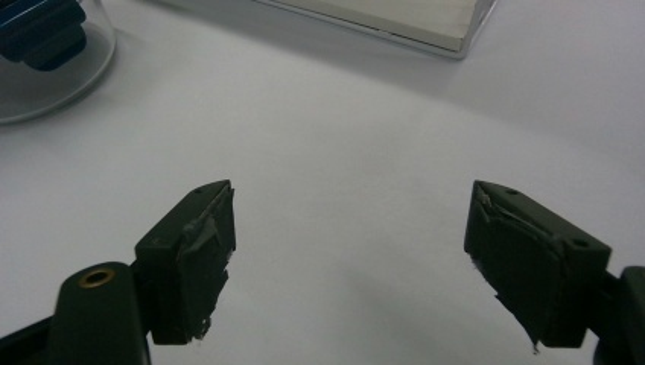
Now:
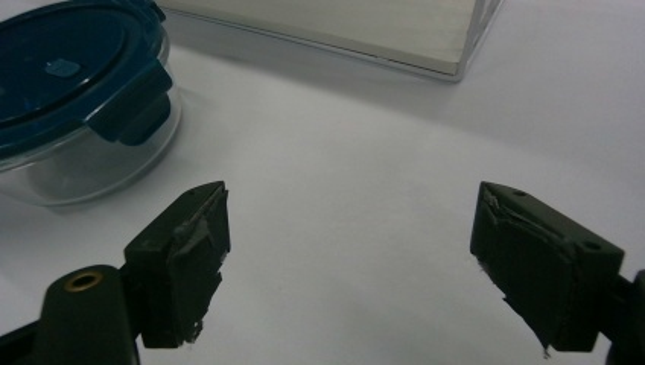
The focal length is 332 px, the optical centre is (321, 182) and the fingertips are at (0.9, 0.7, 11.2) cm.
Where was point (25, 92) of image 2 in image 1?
out of view
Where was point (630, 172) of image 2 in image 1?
[632, 156]
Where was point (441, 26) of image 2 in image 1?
[447, 1]
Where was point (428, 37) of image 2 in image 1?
[432, 11]
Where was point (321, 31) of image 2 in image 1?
[321, 0]
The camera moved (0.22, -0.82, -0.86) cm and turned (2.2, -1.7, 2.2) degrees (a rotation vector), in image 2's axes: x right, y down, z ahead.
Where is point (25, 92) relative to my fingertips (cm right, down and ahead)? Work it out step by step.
Match in image 1: out of view, so can't triangulate
Depth by eye ~ 16.6 cm
Right of the camera ~ -15.0 cm
Down from the camera ~ -4.6 cm
Offset = (right, down, depth) - fingertips = (-15.0, -4.6, 16.6) - (0.9, 0.7, 11.2) = (-15.9, -5.3, 5.4) cm
Between the fingers? no
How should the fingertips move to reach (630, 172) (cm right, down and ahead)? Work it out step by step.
Match in image 1: (632, 156)
Lens distortion: small
Without the rotation = (632, 156) rotated by (-2.2, 1.7, -2.2) degrees = (649, 156)
Parallax in x = 649 - 630 = 19 px
Pixels from centre = 649 - 321 = 328 px
Depth = (focal length * move right - pixels from centre * move ahead) / parallax = (332 * 0.22 - 328 * (-0.86)) / 19 = (73.04 - (-282.08)) / 19 = 355.12 / 19 = 18.7 cm
Right of the camera ~ 17.6 cm
Down from the camera ~ -0.5 cm
Offset = (right, down, depth) - fingertips = (17.6, -0.5, 18.7) - (0.9, 0.7, 11.2) = (16.7, -1.2, 7.5) cm
Between the fingers? no
